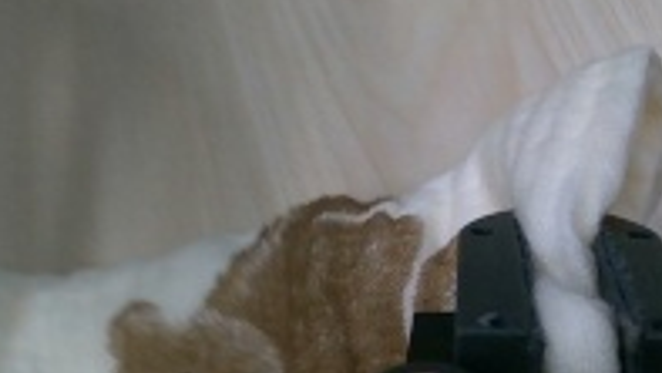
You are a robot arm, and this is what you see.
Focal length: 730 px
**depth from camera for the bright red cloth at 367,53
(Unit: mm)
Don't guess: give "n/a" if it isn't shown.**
n/a

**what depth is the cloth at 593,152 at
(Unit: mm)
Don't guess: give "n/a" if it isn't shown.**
92

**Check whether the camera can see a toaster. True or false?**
false

